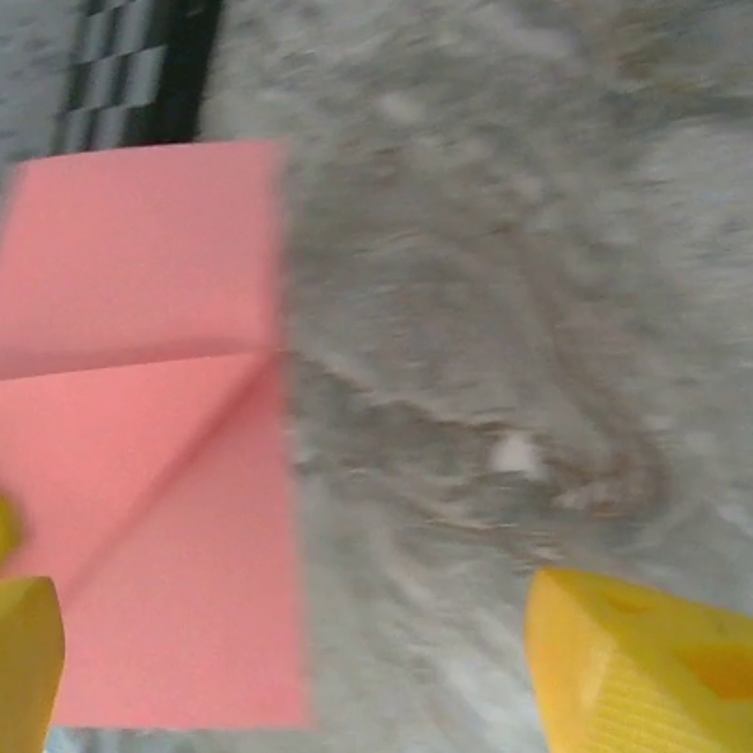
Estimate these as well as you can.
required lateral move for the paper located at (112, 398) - Left.
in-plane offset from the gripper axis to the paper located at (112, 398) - Left by 4.7 centimeters, down by 2.7 centimeters.
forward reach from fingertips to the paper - 10.0 centimeters.
